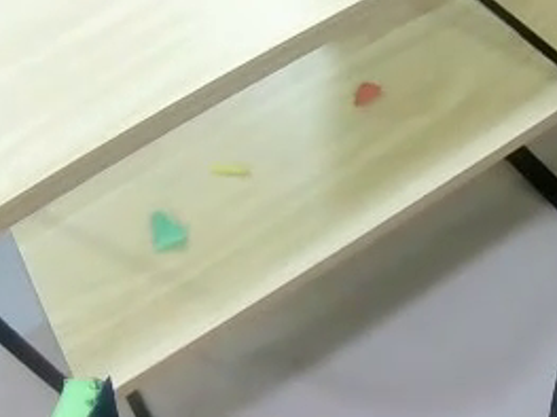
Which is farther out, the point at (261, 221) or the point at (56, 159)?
the point at (261, 221)
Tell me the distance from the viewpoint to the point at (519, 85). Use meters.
Roughly 0.525 m from the viewpoint.
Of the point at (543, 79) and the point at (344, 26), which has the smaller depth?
The point at (344, 26), by the look of it.
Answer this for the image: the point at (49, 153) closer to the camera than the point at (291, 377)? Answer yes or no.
Yes.
